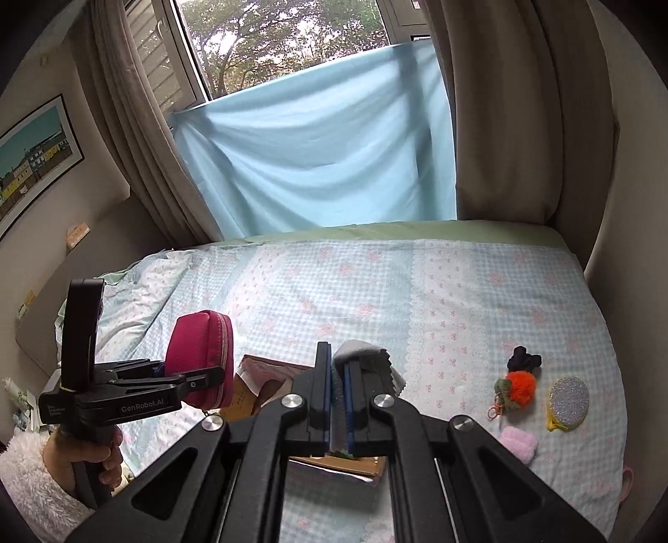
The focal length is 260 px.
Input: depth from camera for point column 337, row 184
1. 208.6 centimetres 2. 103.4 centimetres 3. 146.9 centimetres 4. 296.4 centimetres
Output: 2. 103.4 centimetres
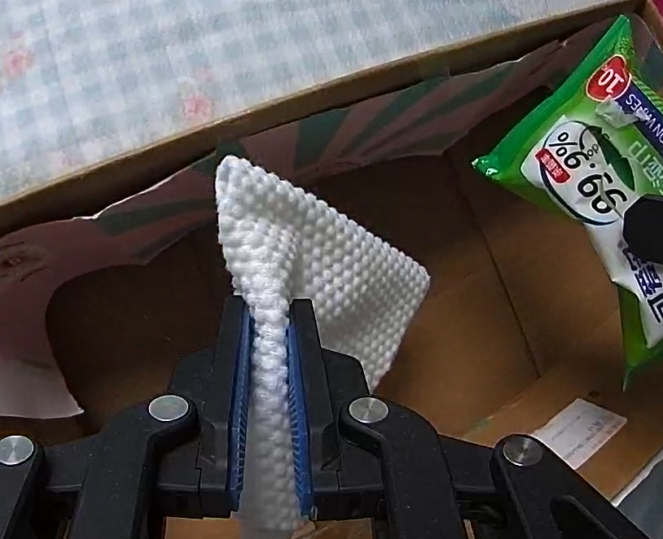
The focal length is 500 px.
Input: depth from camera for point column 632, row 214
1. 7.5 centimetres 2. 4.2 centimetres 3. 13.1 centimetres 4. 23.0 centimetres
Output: 3. 13.1 centimetres
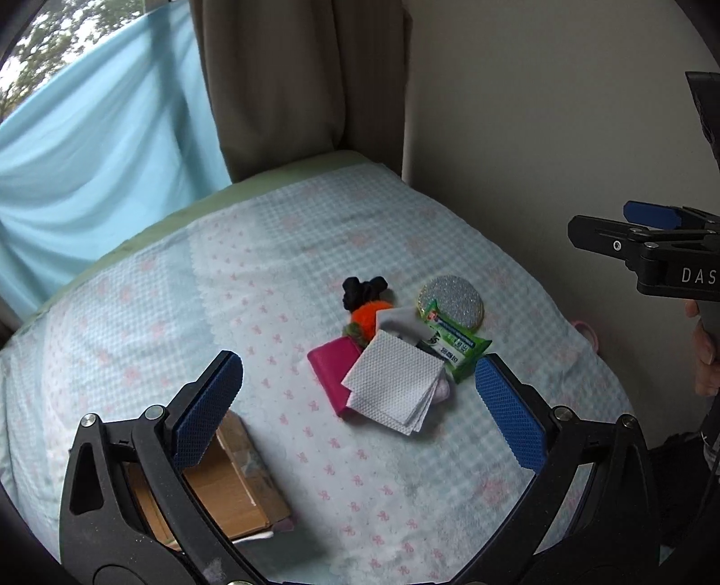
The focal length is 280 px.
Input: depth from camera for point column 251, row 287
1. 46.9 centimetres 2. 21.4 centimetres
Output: 1. 46.9 centimetres
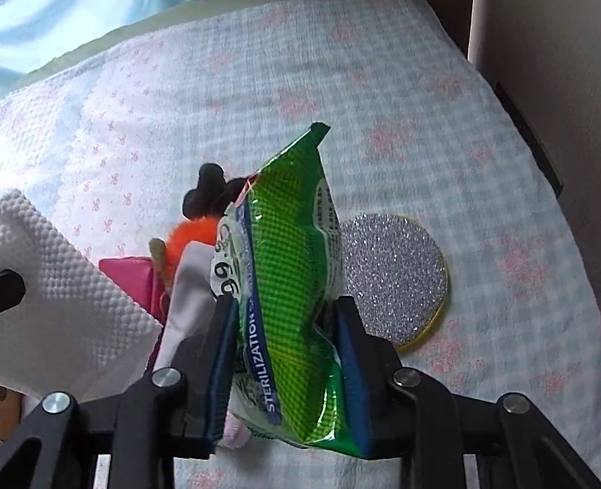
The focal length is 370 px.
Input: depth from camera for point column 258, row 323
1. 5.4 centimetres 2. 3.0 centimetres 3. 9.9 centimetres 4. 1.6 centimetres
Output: 3. 9.9 centimetres
